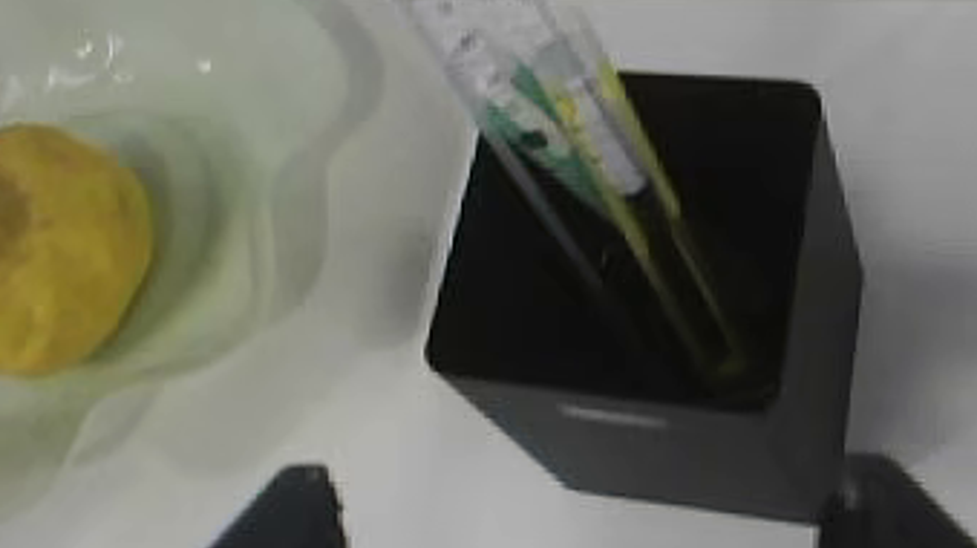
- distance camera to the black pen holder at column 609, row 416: 29.1 centimeters.
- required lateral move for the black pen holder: Right.
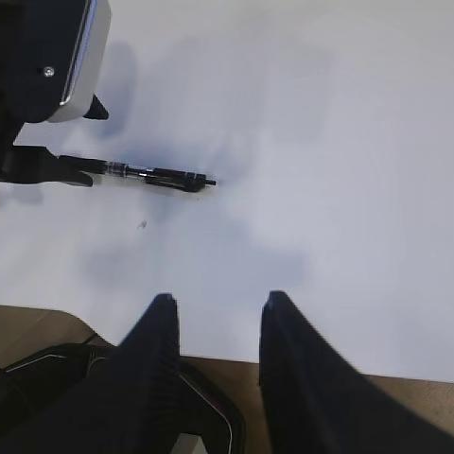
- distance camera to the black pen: 37.3 centimeters.
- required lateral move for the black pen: Left.
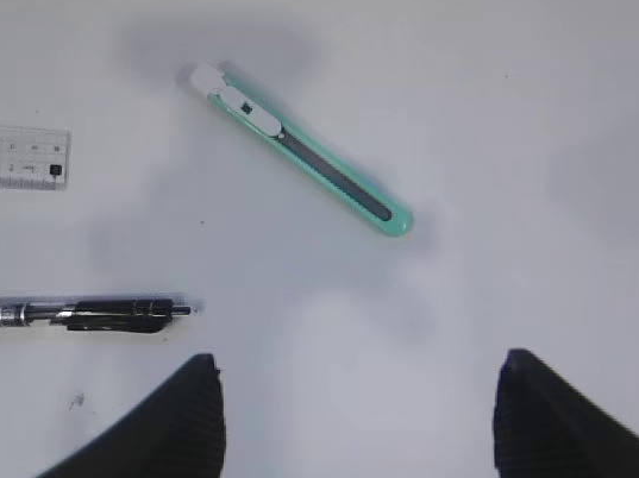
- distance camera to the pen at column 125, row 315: 27.5 centimeters.
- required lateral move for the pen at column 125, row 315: Left.
